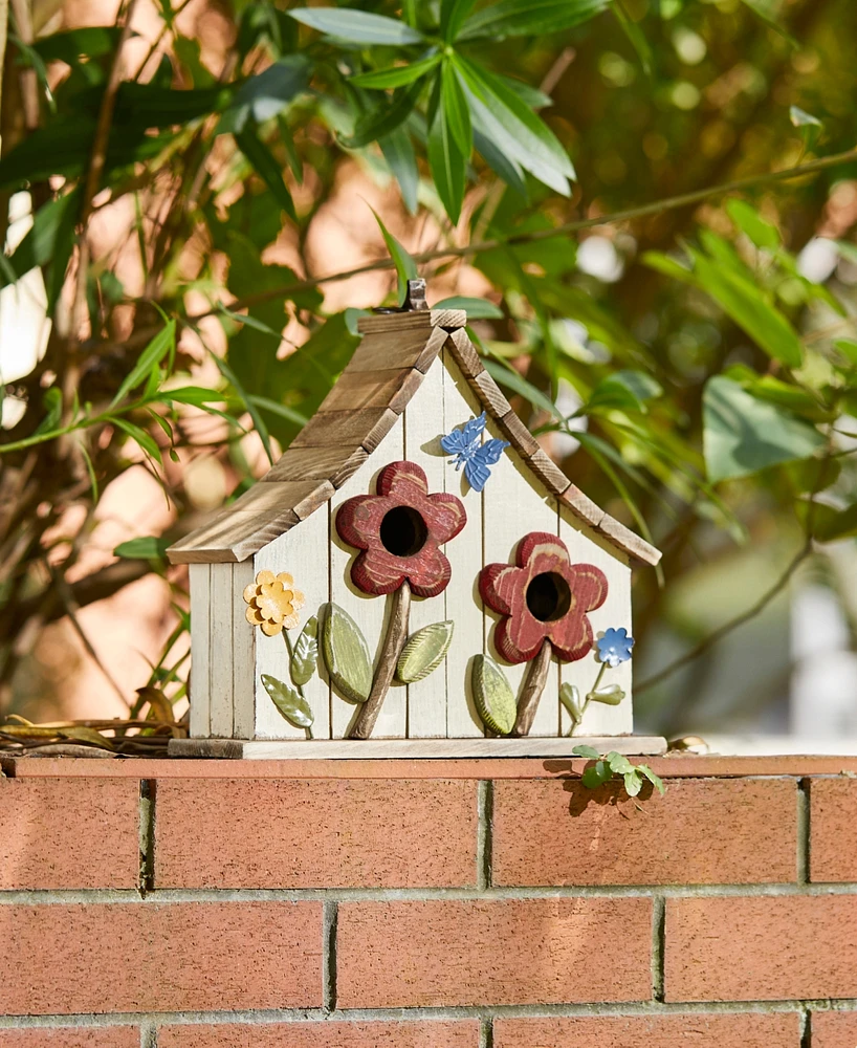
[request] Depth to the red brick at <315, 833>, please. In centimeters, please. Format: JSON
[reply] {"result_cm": 112.5}
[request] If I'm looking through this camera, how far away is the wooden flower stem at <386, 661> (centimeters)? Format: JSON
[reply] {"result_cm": 112.4}
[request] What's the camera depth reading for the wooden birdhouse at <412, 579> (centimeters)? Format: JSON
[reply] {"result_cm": 113.1}
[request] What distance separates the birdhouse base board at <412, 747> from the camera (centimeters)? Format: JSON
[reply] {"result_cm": 112.8}
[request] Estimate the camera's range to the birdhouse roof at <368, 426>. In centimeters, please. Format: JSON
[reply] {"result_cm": 114.1}
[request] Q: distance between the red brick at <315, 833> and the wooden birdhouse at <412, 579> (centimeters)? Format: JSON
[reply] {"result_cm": 15.4}
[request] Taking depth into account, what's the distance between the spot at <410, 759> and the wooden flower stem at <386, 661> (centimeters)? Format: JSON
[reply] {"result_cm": 6.0}
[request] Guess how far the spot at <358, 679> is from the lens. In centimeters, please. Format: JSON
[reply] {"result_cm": 111.4}
